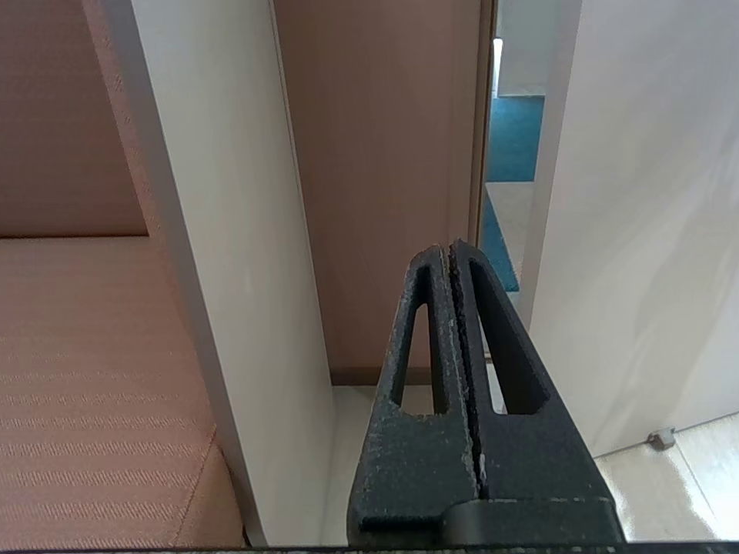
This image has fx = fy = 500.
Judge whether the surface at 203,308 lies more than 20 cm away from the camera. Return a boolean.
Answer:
true
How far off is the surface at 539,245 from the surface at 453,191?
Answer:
26.7 cm
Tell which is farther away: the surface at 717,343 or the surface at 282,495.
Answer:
the surface at 717,343
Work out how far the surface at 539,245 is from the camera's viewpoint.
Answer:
61.5 cm
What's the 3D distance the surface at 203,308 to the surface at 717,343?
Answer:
79.5 cm
